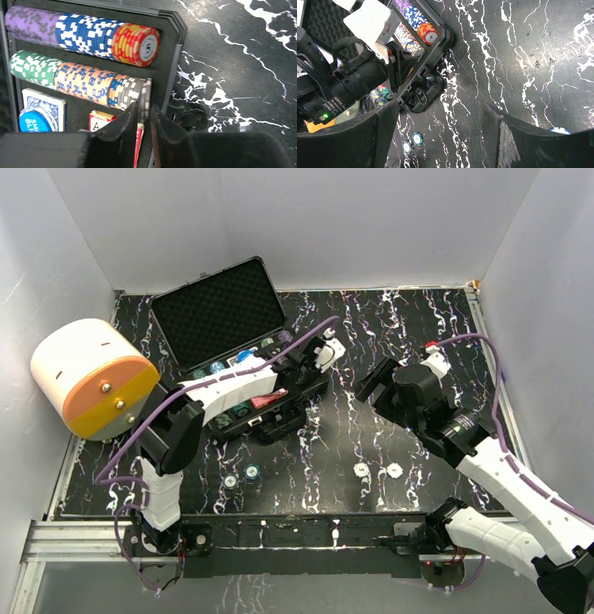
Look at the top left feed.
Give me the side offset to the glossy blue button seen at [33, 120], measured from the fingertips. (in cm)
Estimate: 13.9 centimetres to the left.
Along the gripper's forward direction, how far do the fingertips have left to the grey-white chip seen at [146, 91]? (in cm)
Close to 0.8 centimetres.
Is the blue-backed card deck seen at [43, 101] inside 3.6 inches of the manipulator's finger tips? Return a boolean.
False
